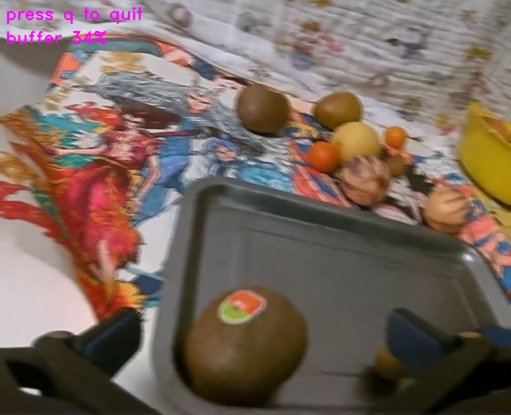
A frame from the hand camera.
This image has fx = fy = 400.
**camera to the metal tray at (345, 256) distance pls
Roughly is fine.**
31 cm

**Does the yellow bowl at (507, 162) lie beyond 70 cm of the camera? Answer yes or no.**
no

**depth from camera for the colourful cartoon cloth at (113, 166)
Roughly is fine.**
29 cm

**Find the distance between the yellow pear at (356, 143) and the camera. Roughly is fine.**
41 cm

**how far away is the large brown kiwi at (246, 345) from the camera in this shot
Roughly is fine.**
17 cm

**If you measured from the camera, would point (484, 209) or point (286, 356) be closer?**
point (286, 356)

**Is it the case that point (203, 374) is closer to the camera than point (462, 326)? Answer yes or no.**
yes

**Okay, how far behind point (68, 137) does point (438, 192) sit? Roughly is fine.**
10 cm

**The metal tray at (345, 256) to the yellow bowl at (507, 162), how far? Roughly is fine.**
37 cm

